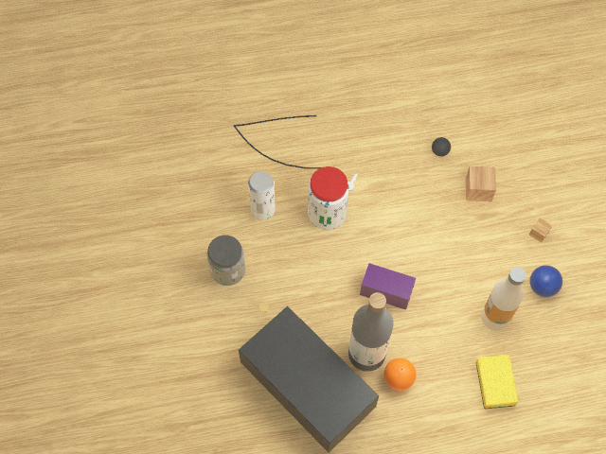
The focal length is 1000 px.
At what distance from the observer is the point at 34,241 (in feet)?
6.999

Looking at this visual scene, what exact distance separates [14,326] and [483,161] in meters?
1.068

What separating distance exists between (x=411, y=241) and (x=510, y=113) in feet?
1.315

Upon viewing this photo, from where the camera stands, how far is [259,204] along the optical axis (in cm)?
208.6

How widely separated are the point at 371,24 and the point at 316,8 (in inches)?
5.46

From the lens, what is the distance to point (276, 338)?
195.7 centimetres

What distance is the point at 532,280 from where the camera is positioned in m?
2.051

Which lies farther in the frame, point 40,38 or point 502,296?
point 40,38

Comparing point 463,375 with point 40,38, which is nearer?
point 463,375

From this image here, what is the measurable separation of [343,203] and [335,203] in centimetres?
2.8

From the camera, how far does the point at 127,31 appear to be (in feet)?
7.763

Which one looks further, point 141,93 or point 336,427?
point 141,93

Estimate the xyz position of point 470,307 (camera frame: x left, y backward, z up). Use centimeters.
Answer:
(-34.7, -207.4, -16.8)

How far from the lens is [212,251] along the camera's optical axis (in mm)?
2010

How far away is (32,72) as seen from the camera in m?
2.316

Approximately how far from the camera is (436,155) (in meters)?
2.214

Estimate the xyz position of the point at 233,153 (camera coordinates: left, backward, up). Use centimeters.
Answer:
(15.5, -222.7, 16.4)
